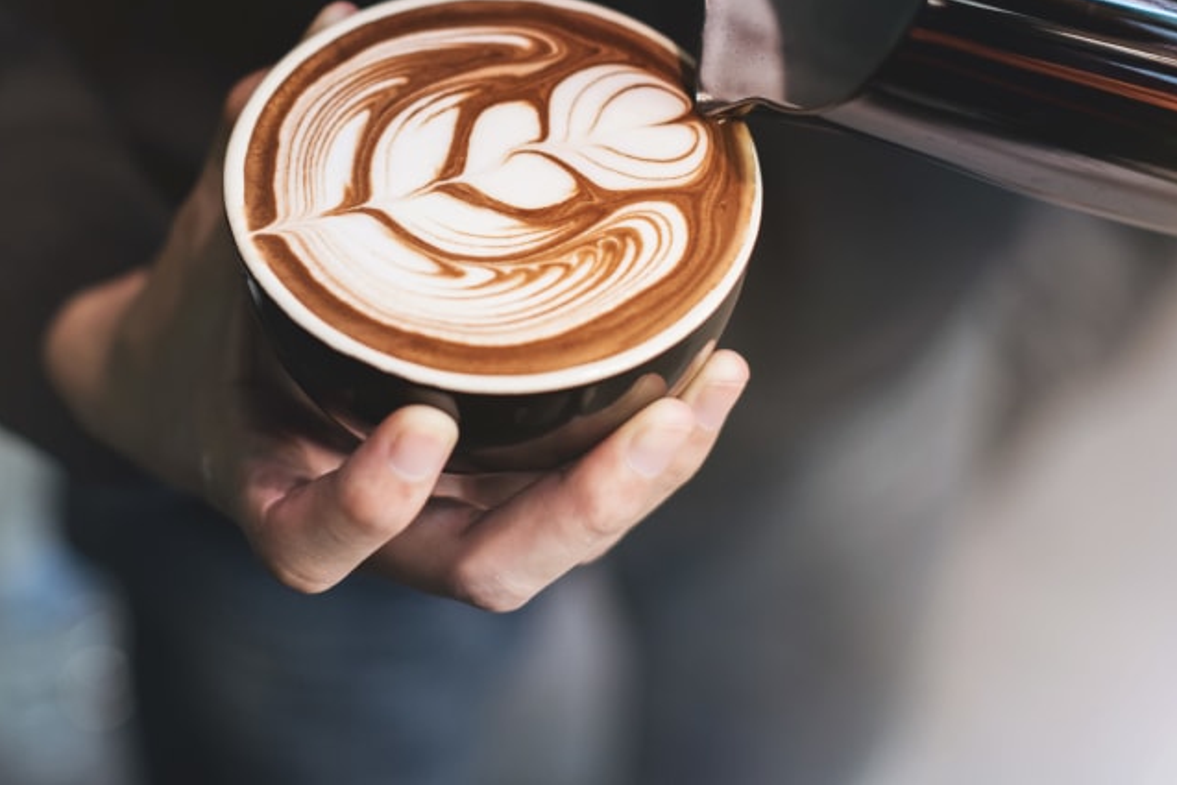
Operator: Estimate the true distance between point (1153,176) and the ceramic coffee cup at (490,220).
Robot: 4.8 in
Operator: How far from point (1043,130) is point (473,215)?
Robot: 4.2 in
Operator: Please report the distance between the lens and the ceramic coffee cup at (490,220).
Robot: 14.2 in
Operator: Report the depth value at point (473,215).
Robot: 14.2 in
Operator: Quick one: depth of point (1043,130)?
Robot: 12.9 in
Operator: does point (1081,96) sit further than 25 in away from the lens
Reply YES or NO.
Robot: NO
